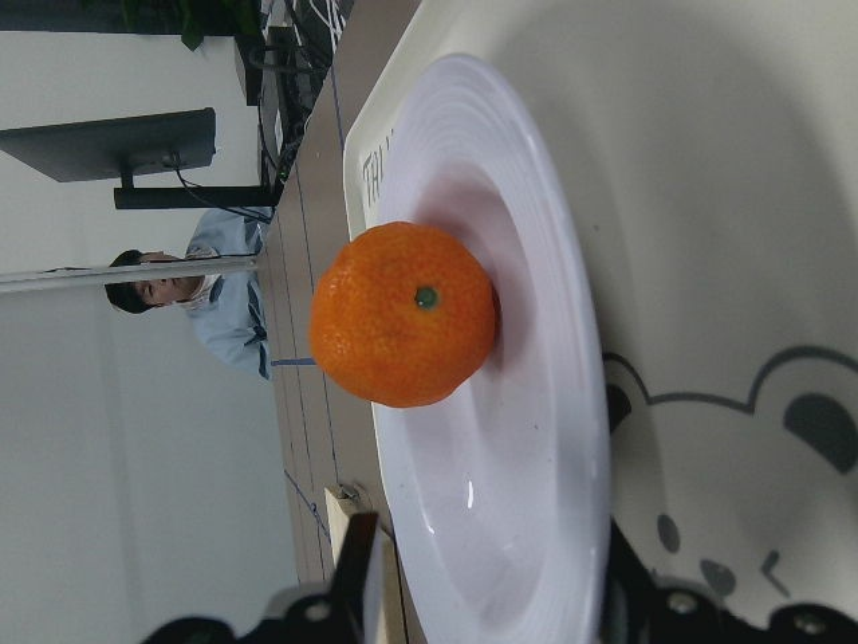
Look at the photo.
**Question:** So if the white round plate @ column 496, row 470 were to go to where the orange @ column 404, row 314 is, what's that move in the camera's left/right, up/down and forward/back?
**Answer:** 3.5 centimetres to the left, 6.3 centimetres up, 4.0 centimetres back

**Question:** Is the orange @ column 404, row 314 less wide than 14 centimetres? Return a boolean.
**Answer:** true

